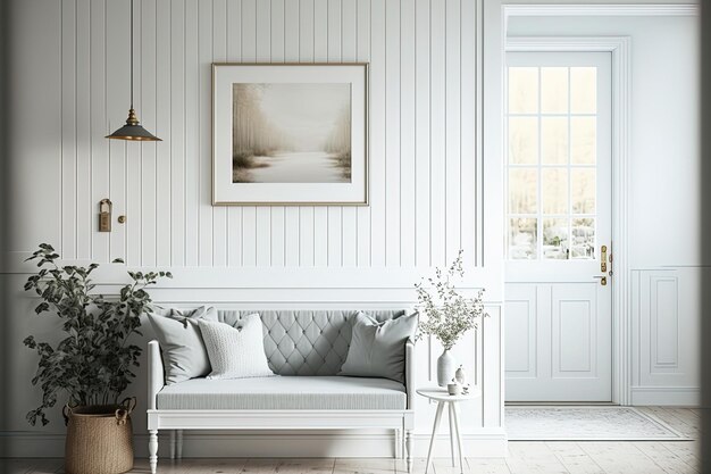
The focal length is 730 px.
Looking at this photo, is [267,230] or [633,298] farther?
[633,298]

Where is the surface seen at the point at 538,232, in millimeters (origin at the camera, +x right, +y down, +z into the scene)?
(1277, -32, 5078)

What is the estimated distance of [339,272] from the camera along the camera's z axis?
12.9 feet

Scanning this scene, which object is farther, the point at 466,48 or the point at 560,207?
the point at 560,207

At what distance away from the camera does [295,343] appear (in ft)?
12.7

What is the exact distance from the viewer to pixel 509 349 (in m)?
5.08

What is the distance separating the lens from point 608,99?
16.5 ft

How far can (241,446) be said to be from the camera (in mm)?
3896

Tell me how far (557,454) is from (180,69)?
2880 mm

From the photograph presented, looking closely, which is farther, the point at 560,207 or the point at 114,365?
the point at 560,207

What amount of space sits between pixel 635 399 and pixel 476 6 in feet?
9.41

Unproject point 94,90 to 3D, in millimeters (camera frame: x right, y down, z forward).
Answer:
(-1407, -791, 3938)

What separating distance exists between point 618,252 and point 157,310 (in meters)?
3.11

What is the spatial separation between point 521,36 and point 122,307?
10.3ft

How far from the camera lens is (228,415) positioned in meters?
3.41

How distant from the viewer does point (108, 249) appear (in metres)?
3.94

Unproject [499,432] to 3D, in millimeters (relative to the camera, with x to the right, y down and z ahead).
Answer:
(771, 1049, 3916)

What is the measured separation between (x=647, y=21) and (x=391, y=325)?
111 inches

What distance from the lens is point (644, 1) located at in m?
3.96

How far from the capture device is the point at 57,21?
3918 mm

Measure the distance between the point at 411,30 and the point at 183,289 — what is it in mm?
1863
